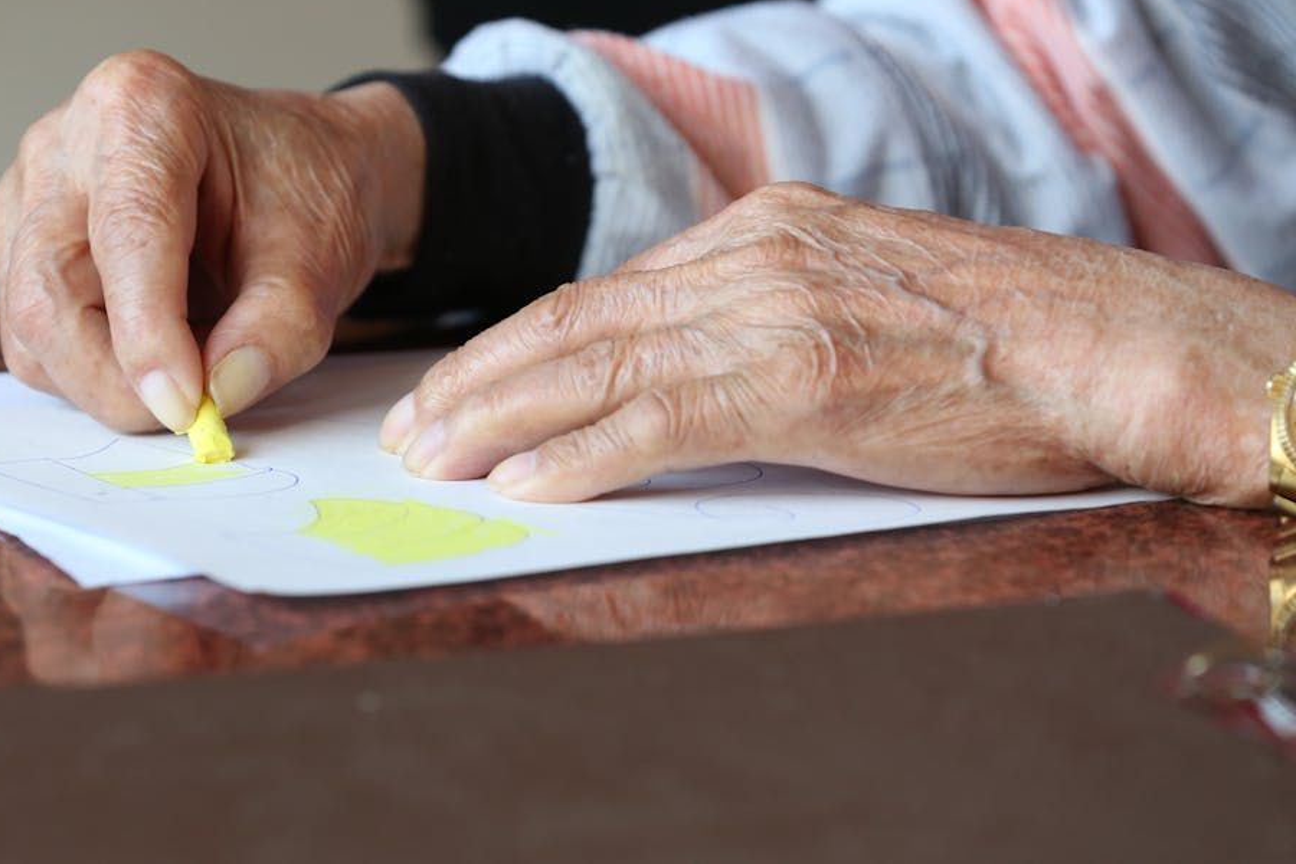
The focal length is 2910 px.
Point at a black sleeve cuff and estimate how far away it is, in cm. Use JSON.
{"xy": [490, 196], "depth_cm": 75.8}
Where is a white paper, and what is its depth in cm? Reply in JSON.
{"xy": [363, 488], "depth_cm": 59.3}
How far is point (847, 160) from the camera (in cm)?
76.1
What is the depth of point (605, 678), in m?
0.471
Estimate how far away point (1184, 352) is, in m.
0.590
